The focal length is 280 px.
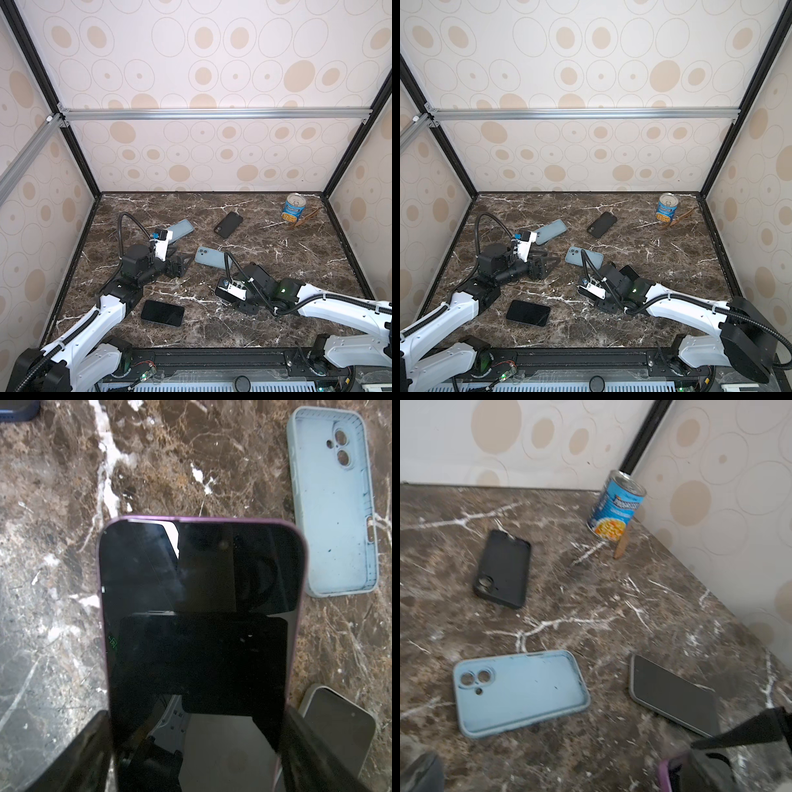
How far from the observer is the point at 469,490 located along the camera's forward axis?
497 millimetres

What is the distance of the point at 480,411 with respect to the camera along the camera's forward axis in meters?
0.48

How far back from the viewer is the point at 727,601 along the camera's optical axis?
762 mm

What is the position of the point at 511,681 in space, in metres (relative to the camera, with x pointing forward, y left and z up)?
(0.298, 0.096, -0.089)

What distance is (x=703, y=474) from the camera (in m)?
0.74

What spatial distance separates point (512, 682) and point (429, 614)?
0.402 feet

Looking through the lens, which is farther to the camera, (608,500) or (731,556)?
(731,556)

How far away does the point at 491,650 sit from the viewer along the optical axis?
313 mm

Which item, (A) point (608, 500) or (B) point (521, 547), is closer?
(B) point (521, 547)

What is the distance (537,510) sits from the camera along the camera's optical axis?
0.57 meters

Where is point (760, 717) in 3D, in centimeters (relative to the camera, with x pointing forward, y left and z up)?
(23.9, -12.9, -9.2)

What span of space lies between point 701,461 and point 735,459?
75 mm

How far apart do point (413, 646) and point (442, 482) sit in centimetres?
36.2

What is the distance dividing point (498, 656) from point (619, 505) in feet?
1.25

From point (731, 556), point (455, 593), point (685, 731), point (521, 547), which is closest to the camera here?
point (455, 593)

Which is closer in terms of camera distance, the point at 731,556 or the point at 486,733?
the point at 486,733

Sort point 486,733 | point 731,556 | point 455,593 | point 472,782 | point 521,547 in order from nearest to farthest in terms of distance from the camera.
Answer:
point 472,782 < point 486,733 < point 455,593 < point 521,547 < point 731,556

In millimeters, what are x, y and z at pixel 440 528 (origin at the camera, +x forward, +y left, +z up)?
(398, 235, 95)

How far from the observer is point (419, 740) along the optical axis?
22.1 cm

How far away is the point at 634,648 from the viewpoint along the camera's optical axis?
0.44m

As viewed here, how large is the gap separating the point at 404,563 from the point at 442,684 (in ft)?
0.55

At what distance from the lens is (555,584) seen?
0.45 metres

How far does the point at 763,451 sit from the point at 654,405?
28.5 cm
